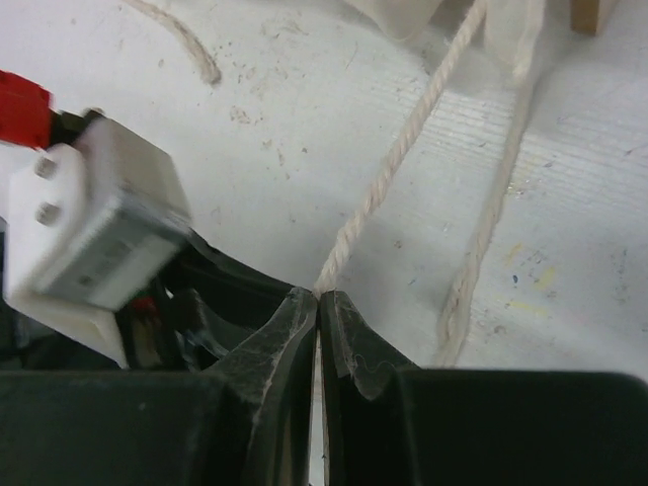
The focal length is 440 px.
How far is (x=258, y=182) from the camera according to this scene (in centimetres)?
33.2

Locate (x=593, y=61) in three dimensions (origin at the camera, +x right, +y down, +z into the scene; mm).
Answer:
(138, -93, 221)

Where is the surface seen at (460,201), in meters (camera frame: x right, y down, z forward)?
(0.081, -0.024, 0.259)

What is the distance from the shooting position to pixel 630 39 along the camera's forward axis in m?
0.213

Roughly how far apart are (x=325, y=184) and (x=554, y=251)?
14.8 centimetres

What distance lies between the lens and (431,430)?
0.031m

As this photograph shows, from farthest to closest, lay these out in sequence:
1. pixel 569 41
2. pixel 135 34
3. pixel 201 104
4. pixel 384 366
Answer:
pixel 135 34, pixel 201 104, pixel 569 41, pixel 384 366

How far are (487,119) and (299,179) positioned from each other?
13.1 cm

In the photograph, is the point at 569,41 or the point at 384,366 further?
the point at 569,41

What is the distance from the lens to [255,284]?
229 mm

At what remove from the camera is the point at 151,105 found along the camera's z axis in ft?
1.258

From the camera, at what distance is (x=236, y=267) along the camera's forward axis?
0.752ft

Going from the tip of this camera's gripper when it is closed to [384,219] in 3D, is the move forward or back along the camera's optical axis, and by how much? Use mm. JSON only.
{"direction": "forward", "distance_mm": 135}

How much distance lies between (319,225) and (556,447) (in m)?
0.280

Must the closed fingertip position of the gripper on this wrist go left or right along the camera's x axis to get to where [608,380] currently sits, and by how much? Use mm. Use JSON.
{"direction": "right", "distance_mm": 24}

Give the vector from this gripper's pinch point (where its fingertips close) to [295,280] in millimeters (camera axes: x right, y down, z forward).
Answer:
(-19, 10, 172)

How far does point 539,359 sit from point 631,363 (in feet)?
0.142

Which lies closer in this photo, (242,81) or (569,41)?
(569,41)

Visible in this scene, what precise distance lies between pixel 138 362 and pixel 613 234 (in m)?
0.229

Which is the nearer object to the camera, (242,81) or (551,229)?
(551,229)

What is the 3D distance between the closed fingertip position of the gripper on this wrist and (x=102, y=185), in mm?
74

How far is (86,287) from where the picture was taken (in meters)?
0.128

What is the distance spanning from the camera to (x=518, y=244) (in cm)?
24.5

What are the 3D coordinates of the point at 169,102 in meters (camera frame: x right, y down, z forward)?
(-0.131, -0.119, 0.373)

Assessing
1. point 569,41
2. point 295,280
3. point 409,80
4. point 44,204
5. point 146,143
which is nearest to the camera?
point 44,204

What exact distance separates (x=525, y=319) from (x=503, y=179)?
0.261ft

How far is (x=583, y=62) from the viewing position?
0.223 m
